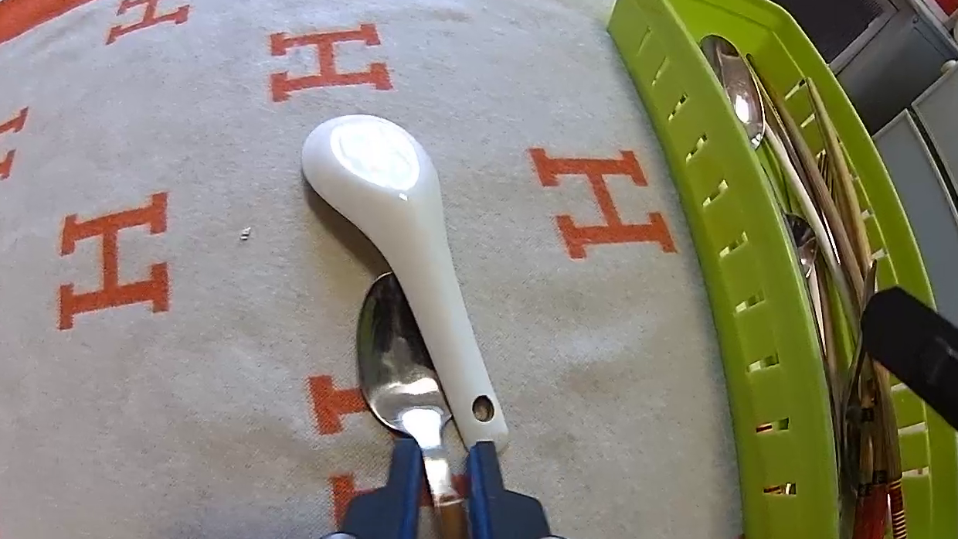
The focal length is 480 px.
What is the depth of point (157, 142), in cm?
14.9
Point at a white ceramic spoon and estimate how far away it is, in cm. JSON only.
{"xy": [363, 164], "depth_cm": 13.5}
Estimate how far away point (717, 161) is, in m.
0.138
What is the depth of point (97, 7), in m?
0.170
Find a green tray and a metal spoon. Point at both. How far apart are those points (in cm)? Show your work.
Green tray: at (668, 7), depth ≈ 13.8 cm
Metal spoon: at (402, 391), depth ≈ 13.1 cm
Gap across the image ≈ 17.8 cm
Depth gap = 13.8 - 13.1 = 0.7 cm
Distance = sqrt(gap across the image^2 + depth gap^2) = sqrt(17.8^2 + 0.7^2) = 17.8 cm
